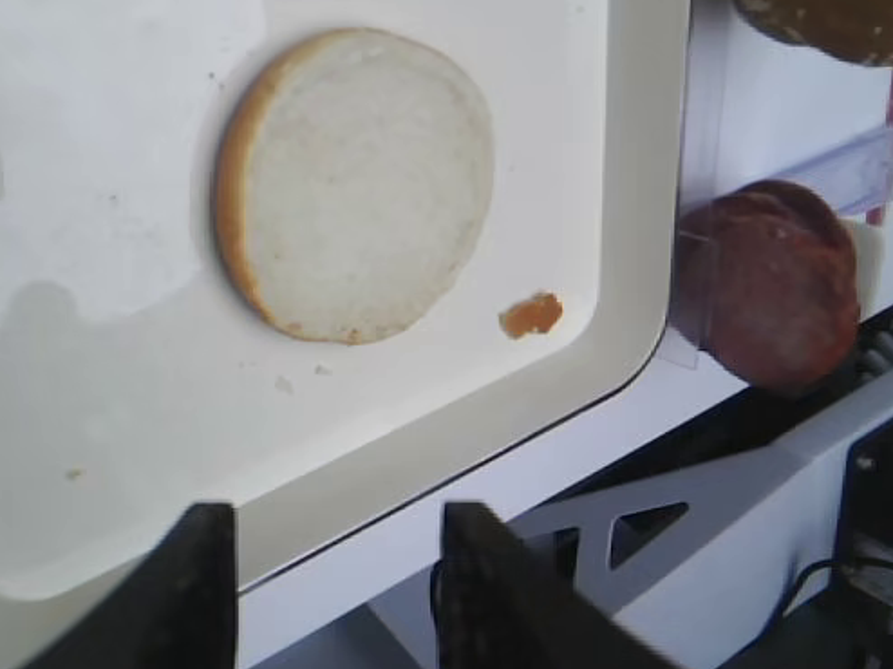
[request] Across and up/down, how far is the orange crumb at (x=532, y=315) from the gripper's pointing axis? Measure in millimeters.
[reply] Right 70 mm, down 28 mm.
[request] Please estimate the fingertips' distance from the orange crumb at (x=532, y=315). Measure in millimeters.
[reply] About 206 mm.
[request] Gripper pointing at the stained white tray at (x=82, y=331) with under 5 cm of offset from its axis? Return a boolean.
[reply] False
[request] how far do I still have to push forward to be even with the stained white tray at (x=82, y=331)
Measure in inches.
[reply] About 4.3 in.
